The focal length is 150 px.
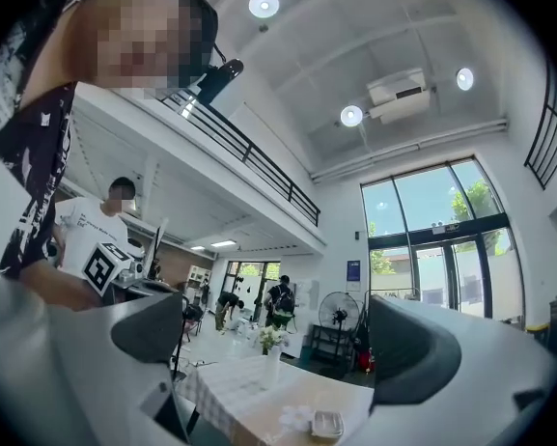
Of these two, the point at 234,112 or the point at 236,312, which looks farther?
the point at 236,312

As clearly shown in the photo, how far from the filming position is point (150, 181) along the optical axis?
2.152 meters

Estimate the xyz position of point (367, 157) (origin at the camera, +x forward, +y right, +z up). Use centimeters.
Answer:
(349.7, 242.2, 177.9)

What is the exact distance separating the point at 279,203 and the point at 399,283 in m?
2.967

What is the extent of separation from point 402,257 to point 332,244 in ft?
5.462

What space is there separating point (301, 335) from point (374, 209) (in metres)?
3.545

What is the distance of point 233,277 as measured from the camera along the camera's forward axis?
6.136m

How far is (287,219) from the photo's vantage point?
8.767ft

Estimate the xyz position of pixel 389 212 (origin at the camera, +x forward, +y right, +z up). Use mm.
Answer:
(3232, 2813, 273)

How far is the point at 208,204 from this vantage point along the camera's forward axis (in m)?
2.850

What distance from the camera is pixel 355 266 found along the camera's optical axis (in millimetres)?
3017

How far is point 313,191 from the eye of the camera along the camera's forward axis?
463.7 centimetres

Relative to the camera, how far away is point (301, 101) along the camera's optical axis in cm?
344.8

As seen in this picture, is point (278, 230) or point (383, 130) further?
point (383, 130)

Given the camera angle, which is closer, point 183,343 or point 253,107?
point 183,343

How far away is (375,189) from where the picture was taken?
3.757 m

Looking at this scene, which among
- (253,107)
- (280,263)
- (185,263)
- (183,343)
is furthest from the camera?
(185,263)

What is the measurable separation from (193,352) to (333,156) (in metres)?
6.846

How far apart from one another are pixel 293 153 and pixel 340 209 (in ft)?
7.044

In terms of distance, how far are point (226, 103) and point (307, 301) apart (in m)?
4.922

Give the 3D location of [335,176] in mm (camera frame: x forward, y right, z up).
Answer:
(4251, 1747, 1437)

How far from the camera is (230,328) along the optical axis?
409.1 centimetres

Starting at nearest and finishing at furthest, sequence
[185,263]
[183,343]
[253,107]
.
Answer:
[183,343] → [253,107] → [185,263]
